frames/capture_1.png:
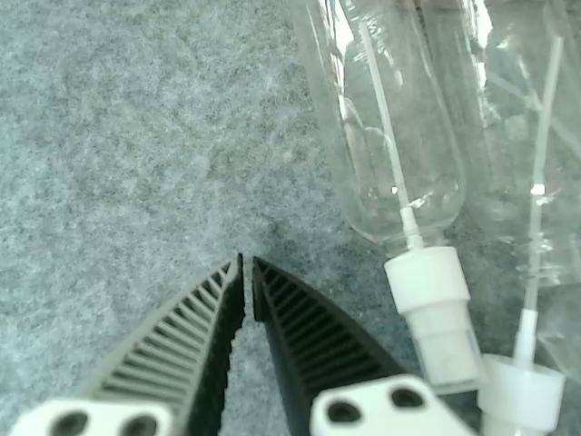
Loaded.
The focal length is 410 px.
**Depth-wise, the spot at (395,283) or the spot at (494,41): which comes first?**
spot at (395,283)

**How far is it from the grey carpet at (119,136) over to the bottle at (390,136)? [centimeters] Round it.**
11

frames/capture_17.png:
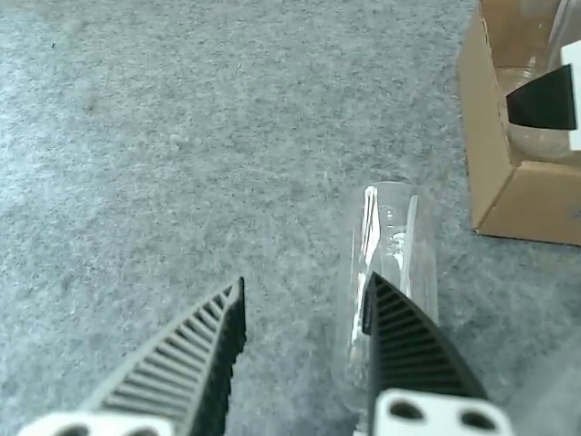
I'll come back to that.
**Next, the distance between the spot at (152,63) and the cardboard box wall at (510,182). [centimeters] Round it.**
23

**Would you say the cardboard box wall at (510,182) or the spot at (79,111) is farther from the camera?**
spot at (79,111)

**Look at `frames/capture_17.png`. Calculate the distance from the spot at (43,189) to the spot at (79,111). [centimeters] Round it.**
6

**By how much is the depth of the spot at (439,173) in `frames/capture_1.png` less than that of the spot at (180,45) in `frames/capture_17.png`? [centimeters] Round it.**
14

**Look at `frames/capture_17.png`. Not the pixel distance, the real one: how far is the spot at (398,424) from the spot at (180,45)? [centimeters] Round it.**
28

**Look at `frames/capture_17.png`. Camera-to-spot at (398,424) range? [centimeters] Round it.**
7

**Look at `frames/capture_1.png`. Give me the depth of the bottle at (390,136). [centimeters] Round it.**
15

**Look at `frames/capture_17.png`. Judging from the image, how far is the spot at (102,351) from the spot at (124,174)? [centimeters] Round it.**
10

